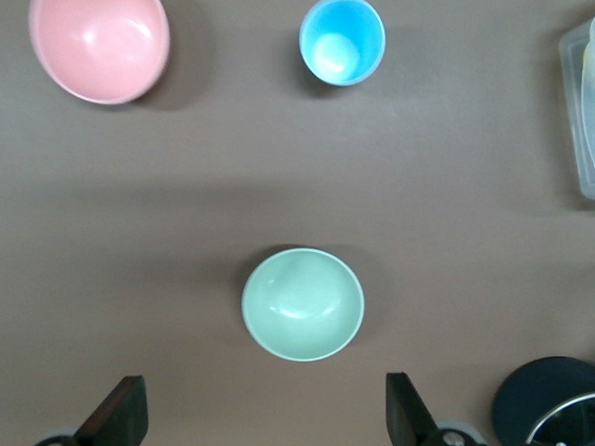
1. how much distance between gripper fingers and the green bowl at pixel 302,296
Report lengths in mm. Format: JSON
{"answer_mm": 344}
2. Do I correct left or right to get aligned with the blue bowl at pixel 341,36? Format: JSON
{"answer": "right"}
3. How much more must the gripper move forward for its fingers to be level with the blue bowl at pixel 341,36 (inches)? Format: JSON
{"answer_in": 11.9}
